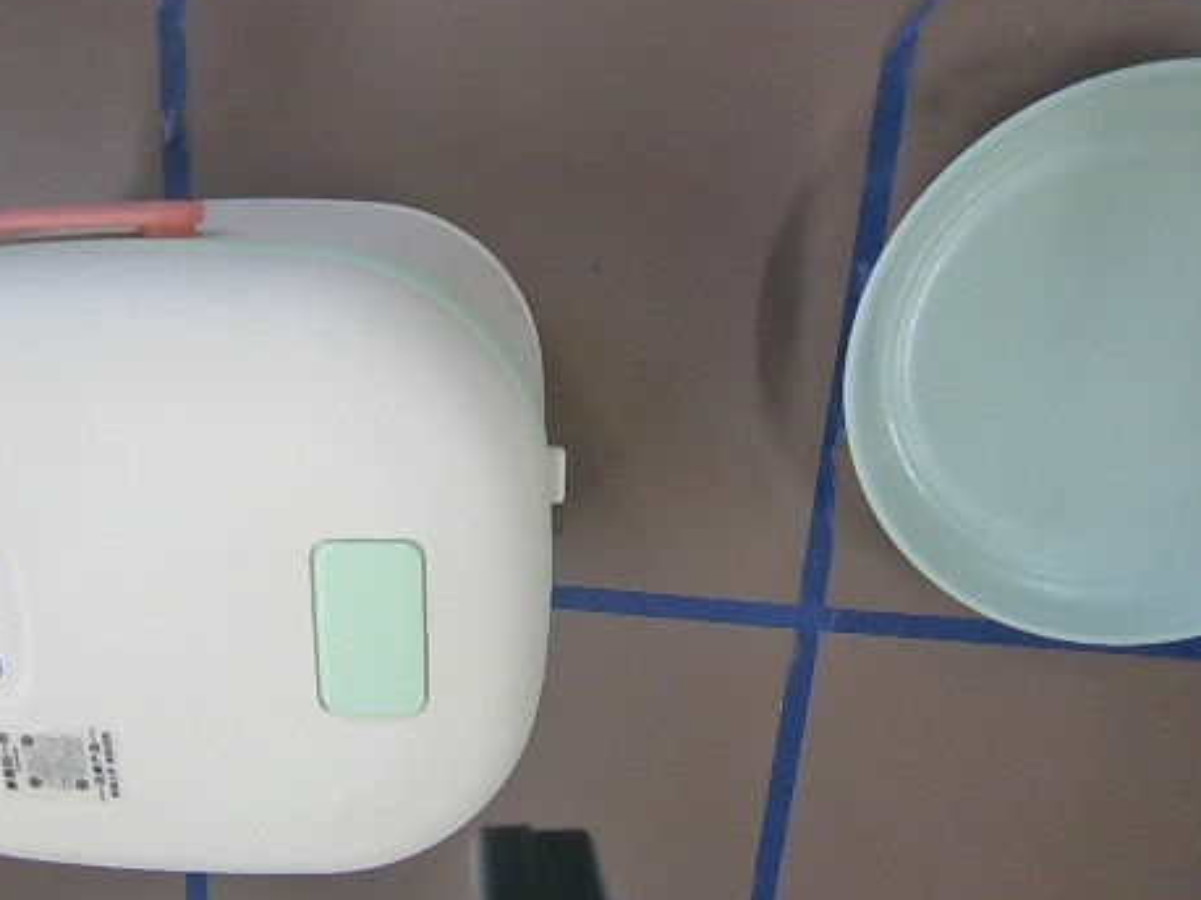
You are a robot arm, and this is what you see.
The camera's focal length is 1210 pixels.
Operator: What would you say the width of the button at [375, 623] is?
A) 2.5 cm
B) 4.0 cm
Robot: A
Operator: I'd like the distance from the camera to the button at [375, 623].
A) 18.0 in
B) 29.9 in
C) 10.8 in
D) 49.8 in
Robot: C
